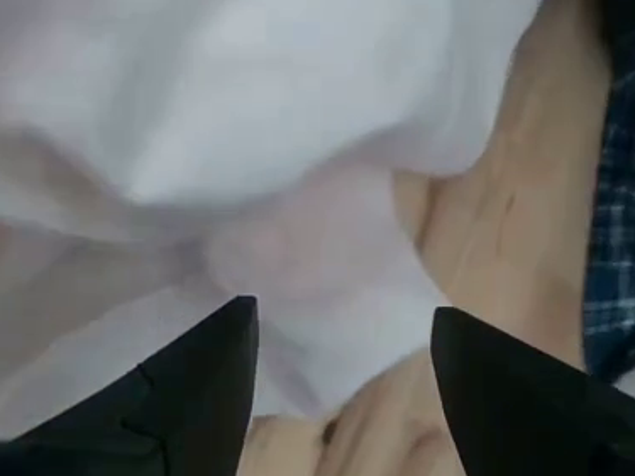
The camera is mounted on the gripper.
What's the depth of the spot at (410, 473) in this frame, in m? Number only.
0.209
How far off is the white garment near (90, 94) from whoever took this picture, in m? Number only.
0.122
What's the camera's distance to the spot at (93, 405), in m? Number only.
0.063
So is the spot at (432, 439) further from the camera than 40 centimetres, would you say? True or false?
False
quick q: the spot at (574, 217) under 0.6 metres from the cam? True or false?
True
